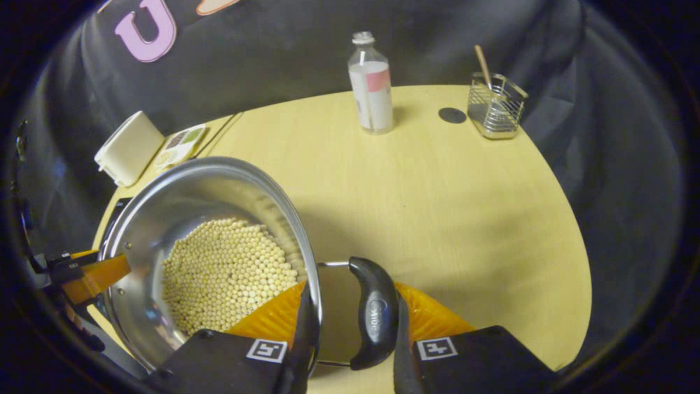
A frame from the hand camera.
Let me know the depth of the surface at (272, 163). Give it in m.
0.390 meters.
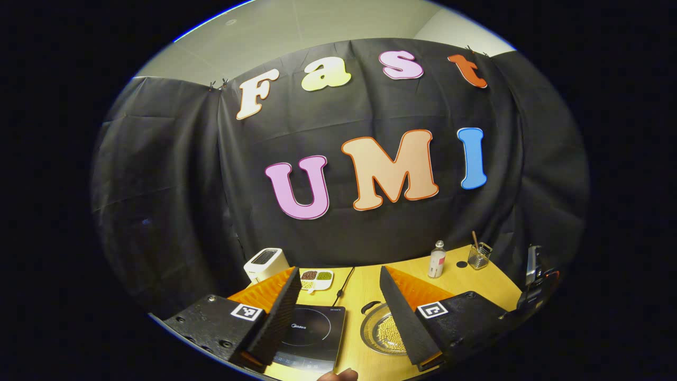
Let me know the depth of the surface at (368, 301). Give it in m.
0.486 meters.
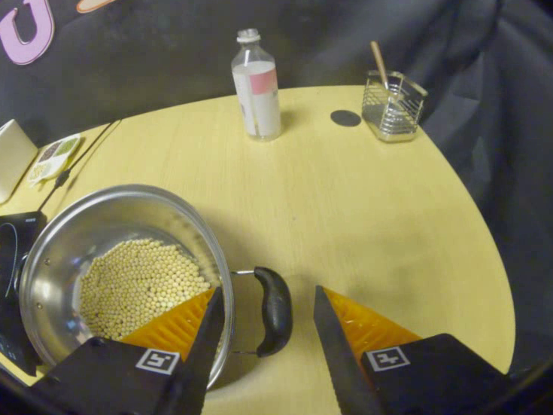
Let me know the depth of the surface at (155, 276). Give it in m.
0.248 meters.
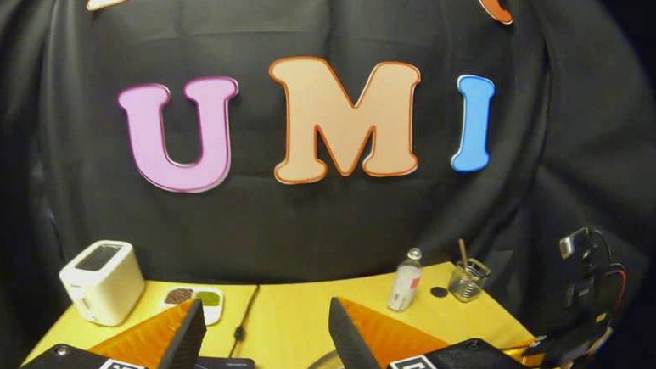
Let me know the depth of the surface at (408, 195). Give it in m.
0.680 meters.
